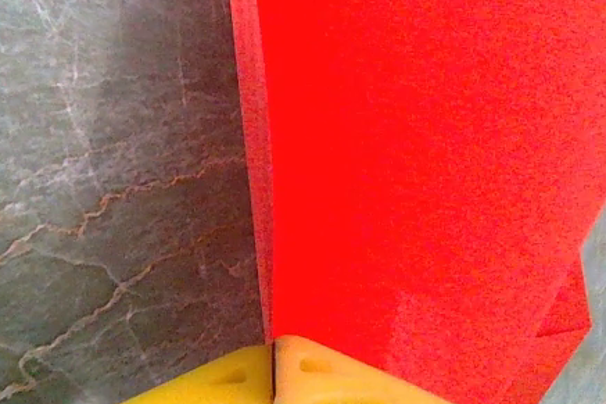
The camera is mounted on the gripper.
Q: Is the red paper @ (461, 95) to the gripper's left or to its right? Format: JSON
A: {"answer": "right"}
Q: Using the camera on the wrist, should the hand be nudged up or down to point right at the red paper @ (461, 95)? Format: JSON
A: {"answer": "up"}
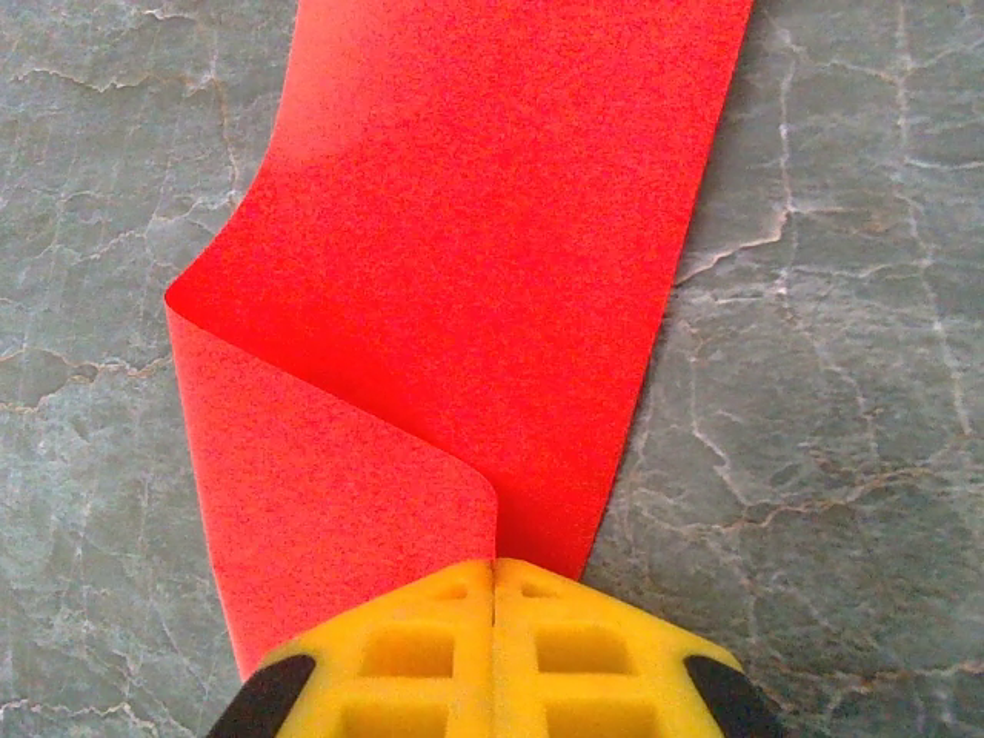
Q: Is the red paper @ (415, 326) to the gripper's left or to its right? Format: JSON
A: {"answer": "left"}
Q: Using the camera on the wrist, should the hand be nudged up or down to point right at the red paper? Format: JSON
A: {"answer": "up"}
